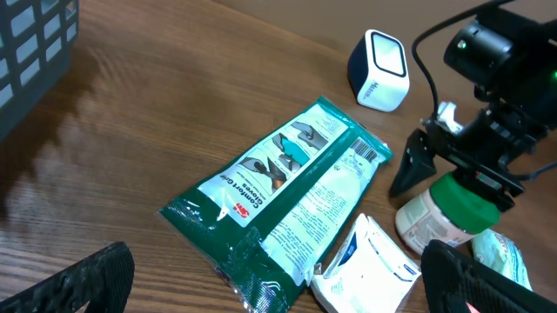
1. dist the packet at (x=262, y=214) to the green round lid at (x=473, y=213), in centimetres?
21.4 cm.
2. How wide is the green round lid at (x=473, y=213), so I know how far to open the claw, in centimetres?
3.8 cm.
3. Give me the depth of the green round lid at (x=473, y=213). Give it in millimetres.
285 mm.
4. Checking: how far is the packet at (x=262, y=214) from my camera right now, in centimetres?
27.3 cm.
